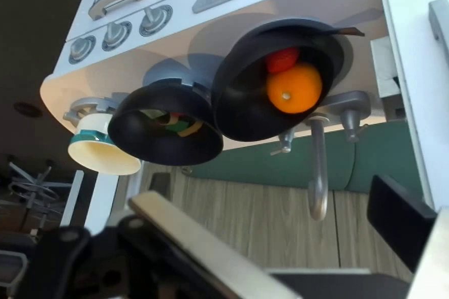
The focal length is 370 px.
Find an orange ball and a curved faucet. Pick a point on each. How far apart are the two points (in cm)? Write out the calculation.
Orange ball: pixel (295, 88), depth: about 49.1 cm
Curved faucet: pixel (319, 173), depth: about 52.5 cm
Gap across the image: about 12.4 cm
Depth gap = 52.5 - 49.1 = 3.4 cm
Straight-line distance = sqrt(gap across the image^2 + depth gap^2) = sqrt(12.4^2 + 3.4^2) = 12.9 cm
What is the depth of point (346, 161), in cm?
148.2
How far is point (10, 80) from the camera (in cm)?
258.3
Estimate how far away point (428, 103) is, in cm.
27.5
